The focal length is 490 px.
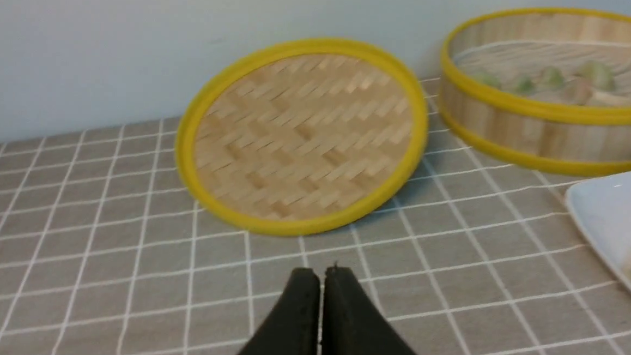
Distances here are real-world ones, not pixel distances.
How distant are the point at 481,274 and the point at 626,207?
154mm

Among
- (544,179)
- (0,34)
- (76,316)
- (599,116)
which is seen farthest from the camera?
(0,34)

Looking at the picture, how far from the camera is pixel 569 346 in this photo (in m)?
0.331

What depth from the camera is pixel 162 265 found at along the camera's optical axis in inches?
16.47

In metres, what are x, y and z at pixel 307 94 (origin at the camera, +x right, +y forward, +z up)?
(-0.009, 0.548, 0.092)

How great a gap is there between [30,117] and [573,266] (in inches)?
23.75

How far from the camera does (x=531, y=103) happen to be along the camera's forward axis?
451mm

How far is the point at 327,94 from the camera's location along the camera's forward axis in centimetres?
54.2

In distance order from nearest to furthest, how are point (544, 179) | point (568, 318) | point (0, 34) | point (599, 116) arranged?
point (568, 318) → point (599, 116) → point (544, 179) → point (0, 34)

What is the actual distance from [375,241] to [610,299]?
0.581 feet

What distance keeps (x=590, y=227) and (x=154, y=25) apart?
0.485 m

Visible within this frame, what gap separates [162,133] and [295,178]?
20.4 centimetres

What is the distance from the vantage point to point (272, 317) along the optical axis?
0.297 ft

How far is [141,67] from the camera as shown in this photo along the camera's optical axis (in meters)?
0.586

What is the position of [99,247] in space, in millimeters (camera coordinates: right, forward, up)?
(-194, 442, -63)

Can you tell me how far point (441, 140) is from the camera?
53.6cm

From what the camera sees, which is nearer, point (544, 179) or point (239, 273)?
point (239, 273)

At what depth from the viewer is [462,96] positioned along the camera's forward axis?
50.7cm

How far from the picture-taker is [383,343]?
8.2 centimetres

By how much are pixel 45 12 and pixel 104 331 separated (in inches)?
14.11

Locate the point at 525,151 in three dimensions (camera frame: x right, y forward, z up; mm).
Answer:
(203, 479, 25)

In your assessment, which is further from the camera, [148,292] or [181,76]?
[181,76]

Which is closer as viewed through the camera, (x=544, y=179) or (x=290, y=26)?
(x=544, y=179)
